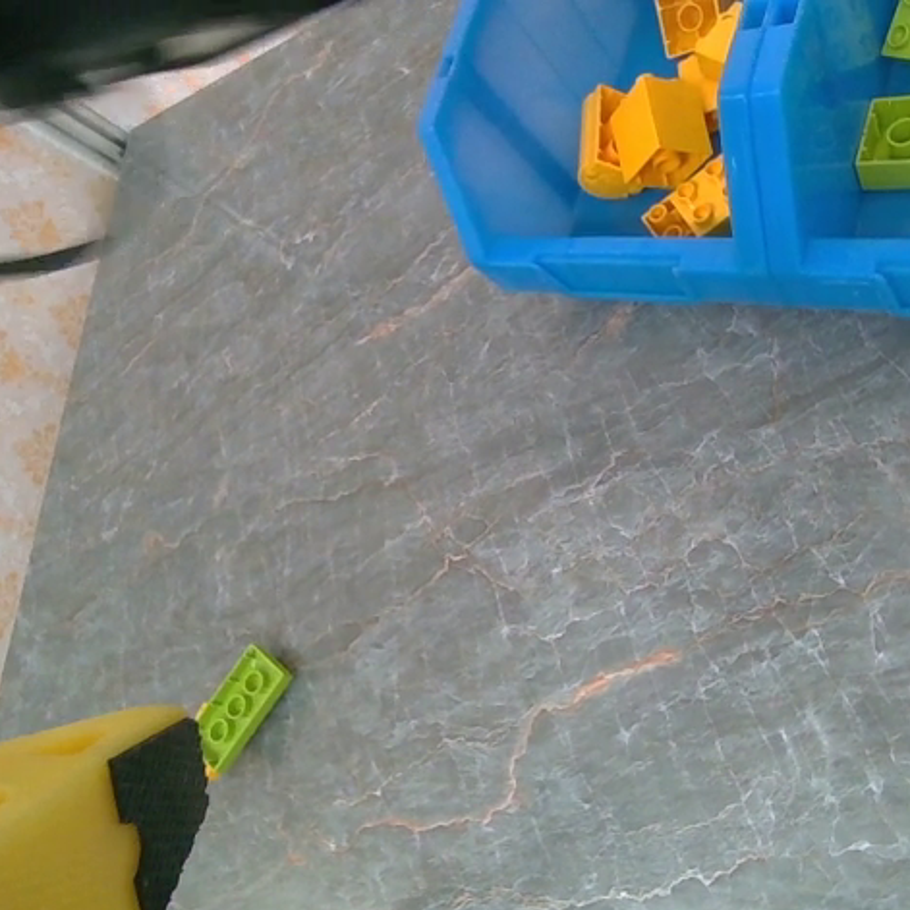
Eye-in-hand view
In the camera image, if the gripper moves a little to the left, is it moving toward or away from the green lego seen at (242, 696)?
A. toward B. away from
A

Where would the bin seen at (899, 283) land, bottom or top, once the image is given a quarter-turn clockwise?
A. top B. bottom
B

